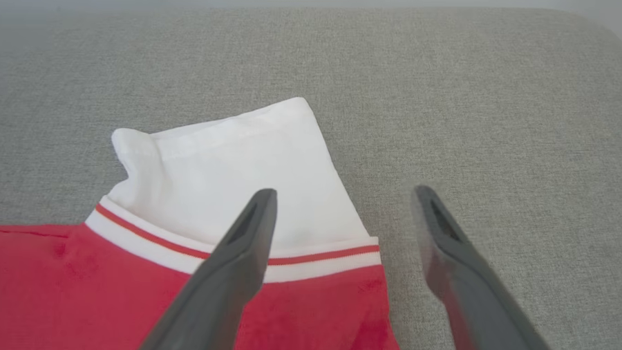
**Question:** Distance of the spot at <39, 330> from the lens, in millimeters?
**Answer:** approx. 164 millimeters

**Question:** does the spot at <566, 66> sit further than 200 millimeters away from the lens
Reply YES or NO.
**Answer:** YES

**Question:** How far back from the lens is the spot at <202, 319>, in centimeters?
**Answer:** approx. 6.6 centimeters

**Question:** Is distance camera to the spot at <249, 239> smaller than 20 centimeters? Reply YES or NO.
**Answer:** YES

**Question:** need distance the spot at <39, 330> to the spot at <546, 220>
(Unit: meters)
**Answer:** approx. 0.271 meters

